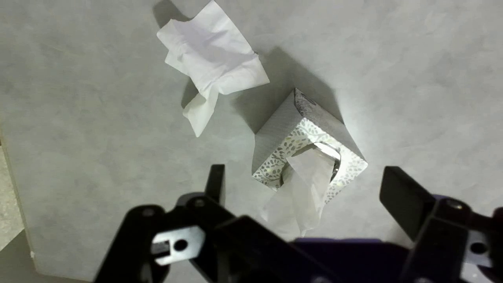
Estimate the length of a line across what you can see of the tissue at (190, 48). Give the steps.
Physical size ≈ 12.6 cm
Edges: (169, 21), (226, 94)
Size in the image = sqrt((226 - 169)^2 + (94 - 21)^2) = 93 px
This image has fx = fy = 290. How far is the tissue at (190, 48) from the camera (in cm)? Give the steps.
Depth = focal length * physical size / size in the image = 290 * 12.6 / 93 = 39.3 cm
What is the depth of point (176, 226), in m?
0.11
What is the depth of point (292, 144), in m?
0.37
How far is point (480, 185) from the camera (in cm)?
52.7
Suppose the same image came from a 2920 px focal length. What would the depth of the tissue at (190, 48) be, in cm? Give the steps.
Depth = focal length * physical size / size in the image = 2920 * 12.6 / 93 = 395.6 cm
